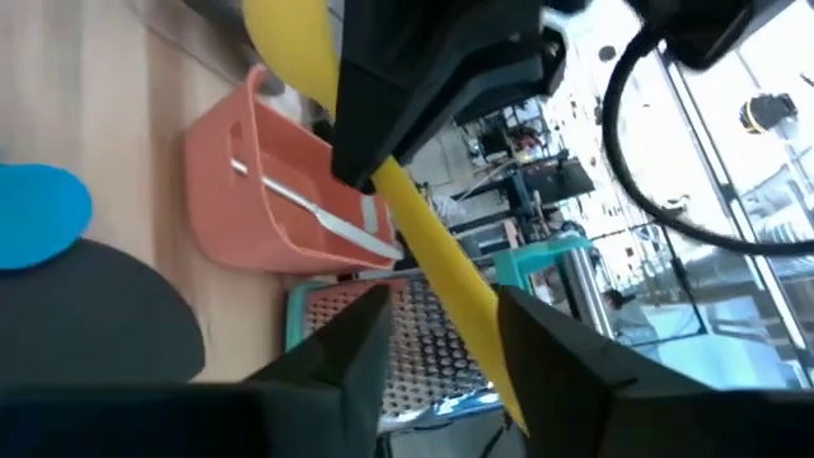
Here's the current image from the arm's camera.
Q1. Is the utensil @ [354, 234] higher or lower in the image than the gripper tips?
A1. In the image, the utensil @ [354, 234] appears higher than the gripper tips.

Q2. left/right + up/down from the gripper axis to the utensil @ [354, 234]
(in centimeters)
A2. The alignment correction needed for the utensil @ [354, 234] in the gripper frame is 6.2 centimeters to the left and 8.7 centimeters down.

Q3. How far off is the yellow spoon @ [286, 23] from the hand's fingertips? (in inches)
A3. I estimate 4.2 inches.

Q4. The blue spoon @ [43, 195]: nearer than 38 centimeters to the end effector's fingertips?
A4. Yes.

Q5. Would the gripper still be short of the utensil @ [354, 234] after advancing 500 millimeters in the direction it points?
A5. No.

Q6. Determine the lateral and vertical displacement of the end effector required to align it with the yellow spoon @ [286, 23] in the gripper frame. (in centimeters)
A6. Shift 5.1 centimeters to the left and 7.2 centimeters up.

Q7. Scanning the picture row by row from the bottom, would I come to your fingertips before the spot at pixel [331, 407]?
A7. No.

